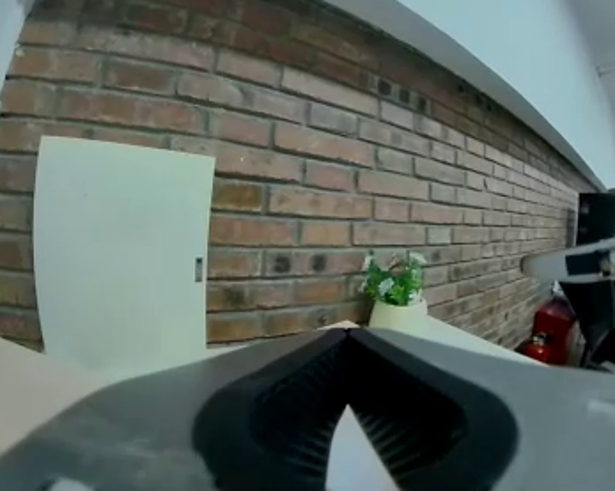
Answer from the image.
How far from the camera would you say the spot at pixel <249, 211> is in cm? approximately 46.2 cm
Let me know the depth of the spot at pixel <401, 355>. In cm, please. approximately 8.8 cm
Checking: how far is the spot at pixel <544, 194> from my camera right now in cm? approximately 104.7 cm
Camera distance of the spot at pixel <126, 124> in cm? approximately 35.3 cm
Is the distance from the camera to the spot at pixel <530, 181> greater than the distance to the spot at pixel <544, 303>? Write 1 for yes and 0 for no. 0
